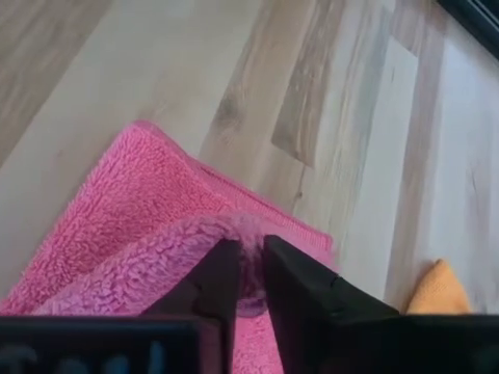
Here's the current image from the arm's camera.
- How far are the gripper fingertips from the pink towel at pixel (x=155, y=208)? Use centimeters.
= 8.1
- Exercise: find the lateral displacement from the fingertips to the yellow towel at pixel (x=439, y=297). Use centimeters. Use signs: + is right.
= 16.4
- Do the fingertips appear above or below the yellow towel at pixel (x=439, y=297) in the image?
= above
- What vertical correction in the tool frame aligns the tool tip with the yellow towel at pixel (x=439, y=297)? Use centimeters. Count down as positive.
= 11.7
